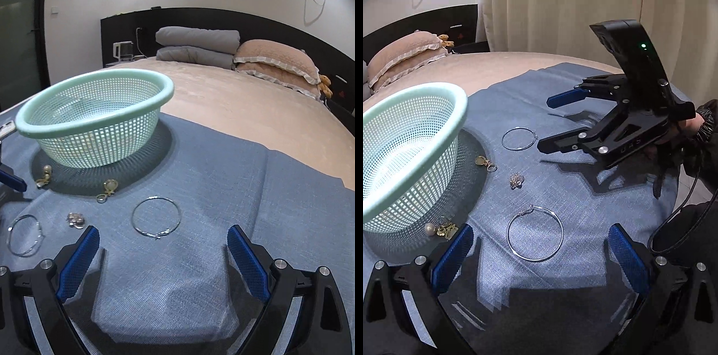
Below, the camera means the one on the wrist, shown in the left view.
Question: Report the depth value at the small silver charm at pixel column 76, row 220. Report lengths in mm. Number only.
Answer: 134

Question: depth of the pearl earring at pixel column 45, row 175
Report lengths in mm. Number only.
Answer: 168

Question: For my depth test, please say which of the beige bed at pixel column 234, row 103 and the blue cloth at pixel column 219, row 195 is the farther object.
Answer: beige bed

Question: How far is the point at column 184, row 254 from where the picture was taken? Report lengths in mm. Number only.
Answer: 125

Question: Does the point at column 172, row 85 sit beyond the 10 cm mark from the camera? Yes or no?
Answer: Yes

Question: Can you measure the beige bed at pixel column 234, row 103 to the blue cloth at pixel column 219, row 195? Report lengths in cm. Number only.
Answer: 31.8

